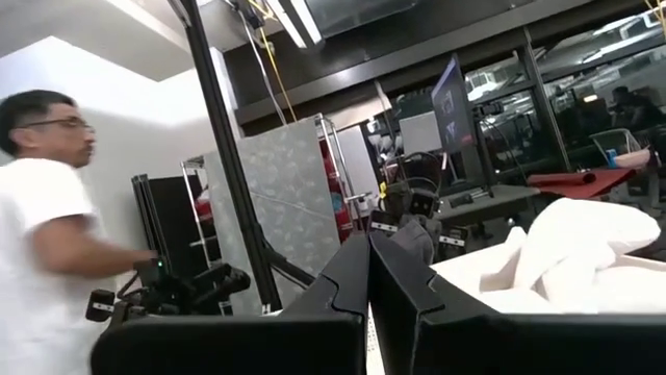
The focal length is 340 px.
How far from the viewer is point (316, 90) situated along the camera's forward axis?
10.604 feet

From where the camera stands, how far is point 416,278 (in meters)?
0.073

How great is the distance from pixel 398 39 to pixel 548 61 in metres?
1.420

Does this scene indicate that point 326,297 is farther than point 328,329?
Yes

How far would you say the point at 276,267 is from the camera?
0.862 meters

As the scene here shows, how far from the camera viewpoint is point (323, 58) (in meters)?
3.237

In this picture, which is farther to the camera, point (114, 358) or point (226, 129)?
point (226, 129)

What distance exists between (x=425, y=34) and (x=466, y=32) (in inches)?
15.01

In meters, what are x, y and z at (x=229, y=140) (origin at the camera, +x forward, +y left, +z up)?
(0.831, 0.268, 0.117)

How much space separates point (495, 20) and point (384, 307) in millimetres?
3699

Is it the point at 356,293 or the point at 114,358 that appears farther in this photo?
the point at 356,293

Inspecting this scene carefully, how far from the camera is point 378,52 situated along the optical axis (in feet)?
10.493

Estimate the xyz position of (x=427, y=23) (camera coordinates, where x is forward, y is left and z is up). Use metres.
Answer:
(3.163, -0.828, 1.538)

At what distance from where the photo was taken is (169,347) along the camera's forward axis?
0.112 ft

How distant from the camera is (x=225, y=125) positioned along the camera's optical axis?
82.7 cm

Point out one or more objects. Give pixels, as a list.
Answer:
- white shirt [42, 208]

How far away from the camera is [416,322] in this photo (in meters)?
0.061

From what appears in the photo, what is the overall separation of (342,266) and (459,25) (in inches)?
141.49
